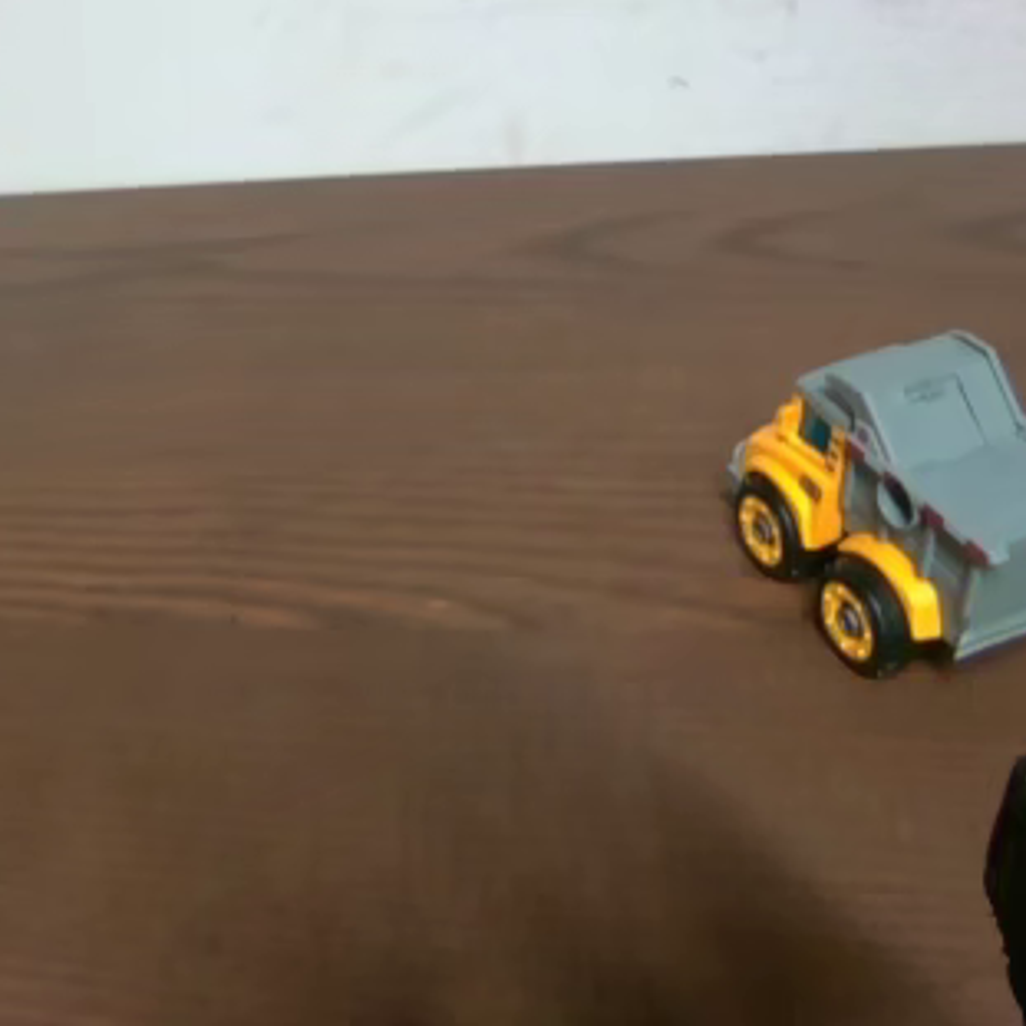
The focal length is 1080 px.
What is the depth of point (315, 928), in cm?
25.5
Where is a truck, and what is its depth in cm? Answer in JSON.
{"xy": [922, 503], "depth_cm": 26.6}
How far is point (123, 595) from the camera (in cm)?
35.6
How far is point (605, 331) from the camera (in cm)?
45.8
